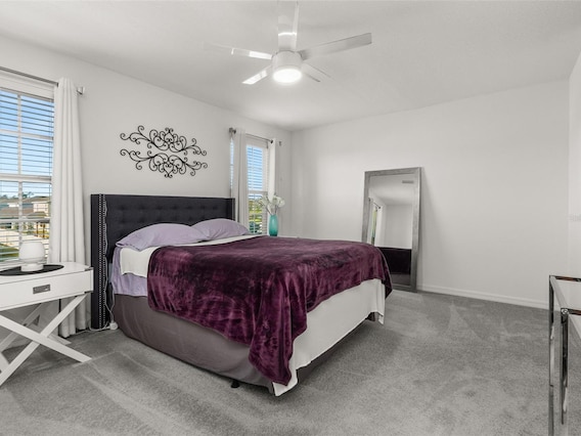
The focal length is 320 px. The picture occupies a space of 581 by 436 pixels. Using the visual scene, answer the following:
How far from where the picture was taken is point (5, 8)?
2254mm

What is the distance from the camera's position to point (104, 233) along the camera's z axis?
118 inches

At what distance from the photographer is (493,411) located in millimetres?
1887

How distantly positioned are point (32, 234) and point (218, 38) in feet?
7.86

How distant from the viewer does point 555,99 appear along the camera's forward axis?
3.77 metres

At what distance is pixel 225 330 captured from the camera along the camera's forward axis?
6.63ft

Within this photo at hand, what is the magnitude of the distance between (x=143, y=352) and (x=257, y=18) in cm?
278

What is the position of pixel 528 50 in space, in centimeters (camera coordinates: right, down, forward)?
(218, -154, 304)

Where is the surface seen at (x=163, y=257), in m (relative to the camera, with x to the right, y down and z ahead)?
(-1.01, 0.31, 2.51)

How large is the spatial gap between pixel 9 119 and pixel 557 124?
219 inches

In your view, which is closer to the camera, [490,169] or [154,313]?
[154,313]

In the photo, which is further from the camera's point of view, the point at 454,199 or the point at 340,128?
the point at 340,128

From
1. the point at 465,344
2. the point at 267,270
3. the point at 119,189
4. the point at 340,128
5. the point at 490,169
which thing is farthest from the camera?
the point at 340,128

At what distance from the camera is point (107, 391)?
6.54 ft

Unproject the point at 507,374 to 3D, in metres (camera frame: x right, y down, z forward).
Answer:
(1.52, 1.10, 2.32)

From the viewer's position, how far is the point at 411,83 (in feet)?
12.4

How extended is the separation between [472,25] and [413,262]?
9.82ft

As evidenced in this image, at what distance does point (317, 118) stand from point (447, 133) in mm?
1890

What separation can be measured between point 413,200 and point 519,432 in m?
3.35

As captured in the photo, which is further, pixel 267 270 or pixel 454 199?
pixel 454 199

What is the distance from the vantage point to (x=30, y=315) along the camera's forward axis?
2.45 m

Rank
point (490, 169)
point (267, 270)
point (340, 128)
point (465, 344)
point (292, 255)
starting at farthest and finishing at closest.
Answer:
1. point (340, 128)
2. point (490, 169)
3. point (465, 344)
4. point (292, 255)
5. point (267, 270)

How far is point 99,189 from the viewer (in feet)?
10.6
